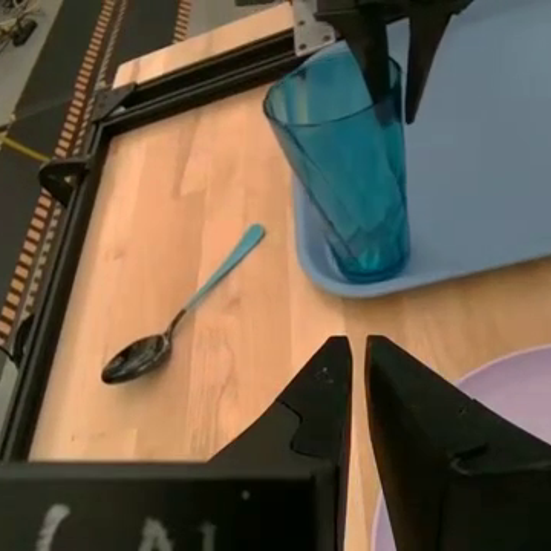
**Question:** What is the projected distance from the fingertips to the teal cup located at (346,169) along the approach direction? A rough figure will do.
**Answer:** 22 cm

